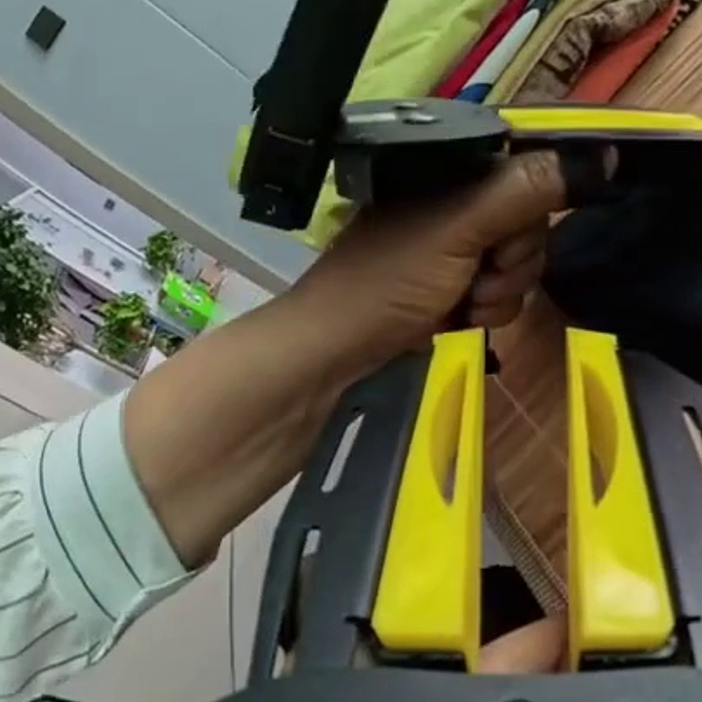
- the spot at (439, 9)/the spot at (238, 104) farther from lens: the spot at (238, 104)
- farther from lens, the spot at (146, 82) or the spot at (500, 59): the spot at (146, 82)
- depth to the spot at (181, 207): 1.86 metres
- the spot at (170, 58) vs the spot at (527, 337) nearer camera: the spot at (527, 337)
